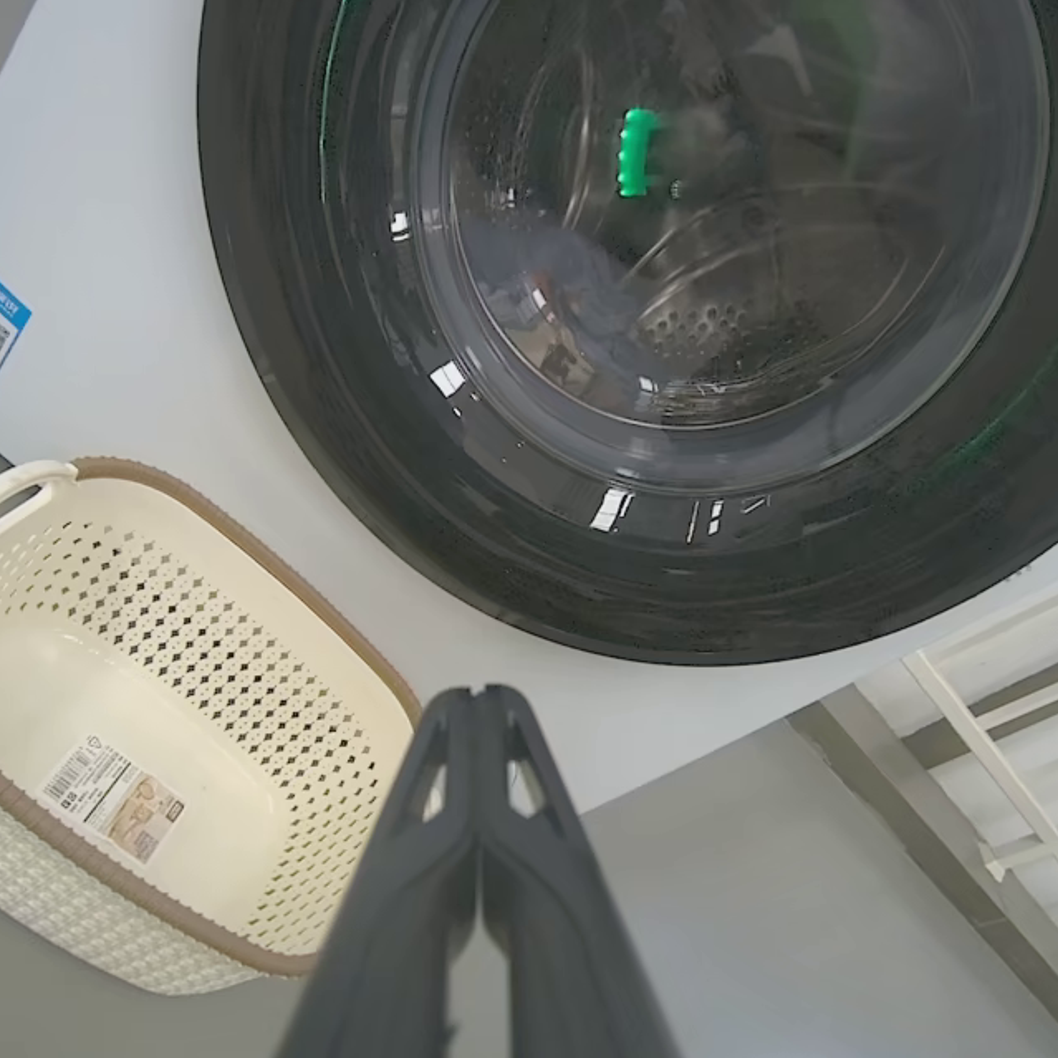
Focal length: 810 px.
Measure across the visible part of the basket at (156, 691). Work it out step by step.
Actual size ≈ 23.4 cm
Edge pixels: (9, 913), (258, 540)
Apparent size = √((258 - 9)² + (913 - 540)²) = 448 px
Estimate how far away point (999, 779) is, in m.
1.602
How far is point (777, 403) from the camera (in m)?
0.433
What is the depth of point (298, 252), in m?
0.390
